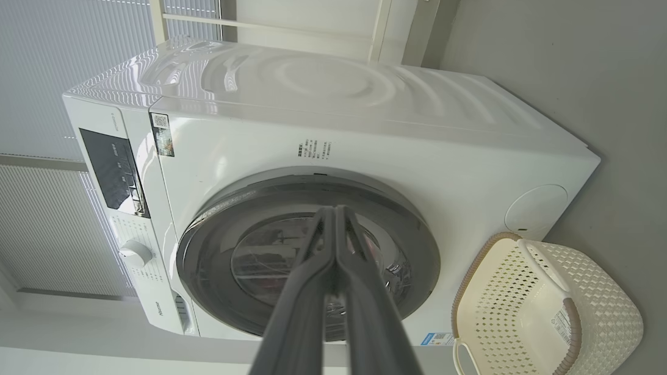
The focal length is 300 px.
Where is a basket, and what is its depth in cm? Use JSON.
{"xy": [549, 321], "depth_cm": 52.4}
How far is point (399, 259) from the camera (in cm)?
51.4
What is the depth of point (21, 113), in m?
1.163
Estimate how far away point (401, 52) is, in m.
1.031
